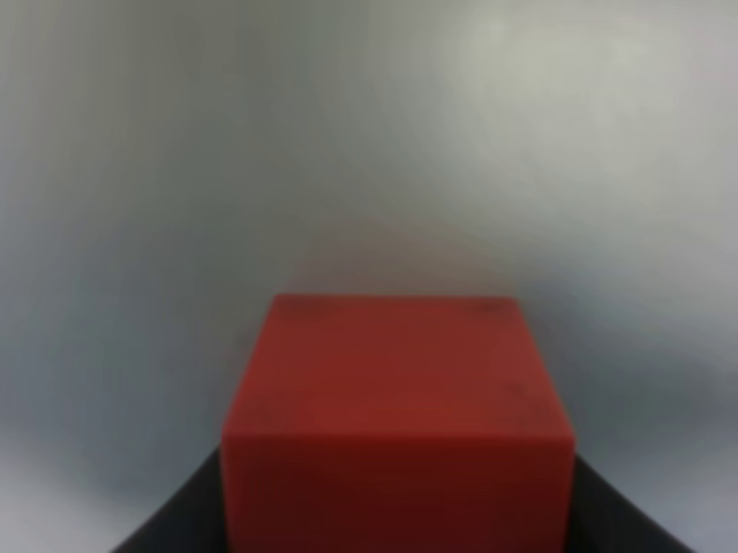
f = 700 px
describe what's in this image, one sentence A close-up of a red cube between dark parts at the bottom edge, over a blurry grey surface.
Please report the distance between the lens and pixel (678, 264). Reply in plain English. It's about 121 mm away.
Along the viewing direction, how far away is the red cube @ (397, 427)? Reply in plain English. Maybe 86 mm.
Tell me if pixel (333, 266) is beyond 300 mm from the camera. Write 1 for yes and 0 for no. 0
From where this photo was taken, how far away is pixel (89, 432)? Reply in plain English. That's 128 mm.
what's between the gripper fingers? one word Cube
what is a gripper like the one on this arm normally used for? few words Grasping and moving objects
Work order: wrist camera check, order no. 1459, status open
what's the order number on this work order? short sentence The work order number is 1459.
